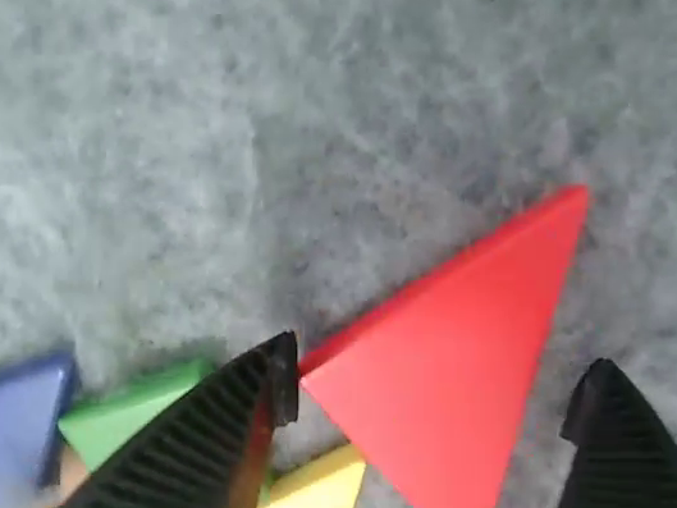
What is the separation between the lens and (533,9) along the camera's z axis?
10.0 cm

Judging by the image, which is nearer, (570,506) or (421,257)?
(570,506)

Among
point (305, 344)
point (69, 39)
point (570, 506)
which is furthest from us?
point (305, 344)

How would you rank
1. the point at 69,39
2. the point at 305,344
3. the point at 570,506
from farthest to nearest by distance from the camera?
the point at 305,344
the point at 69,39
the point at 570,506

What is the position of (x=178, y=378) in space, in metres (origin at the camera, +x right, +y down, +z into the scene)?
(-0.034, 0.026, 0.123)

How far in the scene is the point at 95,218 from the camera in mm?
118

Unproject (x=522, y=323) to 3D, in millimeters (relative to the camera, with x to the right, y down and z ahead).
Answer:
(36, 13, 111)

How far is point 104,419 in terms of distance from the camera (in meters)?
0.124

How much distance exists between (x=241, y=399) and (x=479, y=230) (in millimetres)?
56

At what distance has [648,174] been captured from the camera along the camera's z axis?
10.8 centimetres

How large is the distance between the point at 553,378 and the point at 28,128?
0.119 m

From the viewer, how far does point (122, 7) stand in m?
0.103

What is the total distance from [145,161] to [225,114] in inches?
0.74

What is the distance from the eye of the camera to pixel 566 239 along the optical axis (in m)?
0.106

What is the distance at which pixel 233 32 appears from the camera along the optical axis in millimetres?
103

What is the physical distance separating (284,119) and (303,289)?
1.39 inches

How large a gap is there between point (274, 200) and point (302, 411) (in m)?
0.051

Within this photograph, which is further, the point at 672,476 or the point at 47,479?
the point at 47,479

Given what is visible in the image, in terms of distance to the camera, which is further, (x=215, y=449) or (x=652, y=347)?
(x=652, y=347)

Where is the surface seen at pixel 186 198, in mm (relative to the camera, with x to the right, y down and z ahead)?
(-30, -11, 115)

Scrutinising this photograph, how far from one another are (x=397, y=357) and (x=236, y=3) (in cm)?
7.1

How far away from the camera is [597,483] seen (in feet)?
0.280

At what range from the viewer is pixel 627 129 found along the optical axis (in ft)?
0.347
